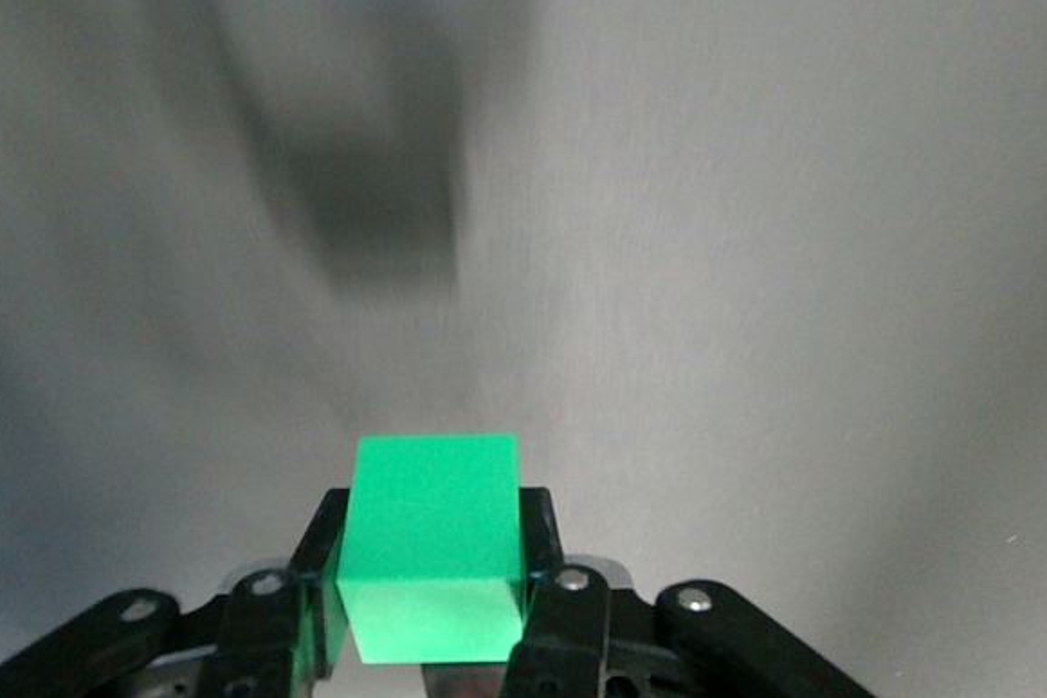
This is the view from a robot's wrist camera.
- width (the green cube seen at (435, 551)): 1.3 inches
